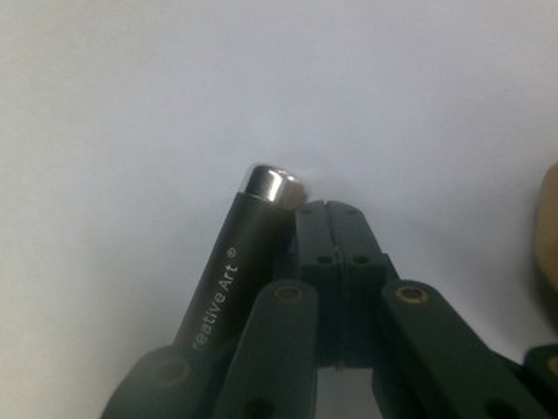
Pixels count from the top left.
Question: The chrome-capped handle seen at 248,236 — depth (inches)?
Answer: That's 3.8 in.

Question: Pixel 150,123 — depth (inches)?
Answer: That's 5.2 in.

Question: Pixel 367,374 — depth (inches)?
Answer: That's 3.8 in.

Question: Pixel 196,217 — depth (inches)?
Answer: That's 4.8 in.

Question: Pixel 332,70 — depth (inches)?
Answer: That's 4.9 in.

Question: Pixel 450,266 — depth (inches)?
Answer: That's 4.1 in.

